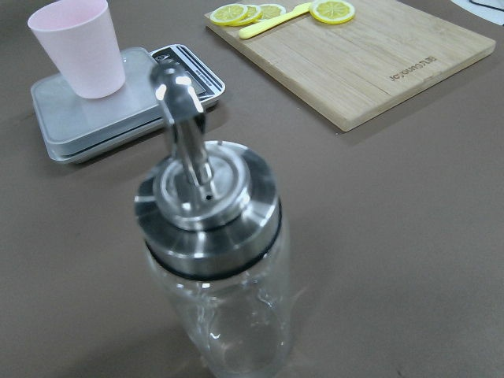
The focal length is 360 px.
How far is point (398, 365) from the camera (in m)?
0.235
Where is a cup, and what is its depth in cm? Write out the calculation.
Pixel: (74, 31)
Opposite edges: (50, 56), (115, 39)
Size in pixels = √((115 − 50)² + (56 − 39)²) = 67 px
True size ≈ 6.4 cm
Depth = focal length × true size / size in pixels = 360 × 6.4 / 67 = 34.4 cm
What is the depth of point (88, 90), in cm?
38.2
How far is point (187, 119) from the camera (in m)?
0.095
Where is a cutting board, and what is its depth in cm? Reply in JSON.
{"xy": [356, 68], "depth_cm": 43.0}
